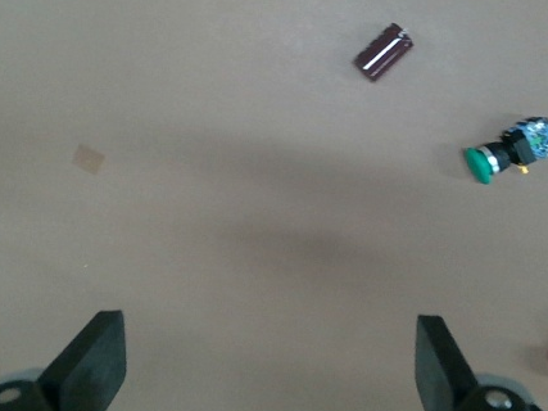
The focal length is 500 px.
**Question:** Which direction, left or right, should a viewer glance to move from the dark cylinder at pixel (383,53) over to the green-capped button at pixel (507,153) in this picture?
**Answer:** Right.

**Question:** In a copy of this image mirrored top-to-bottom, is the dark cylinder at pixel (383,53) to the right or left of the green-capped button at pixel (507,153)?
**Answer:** Left.

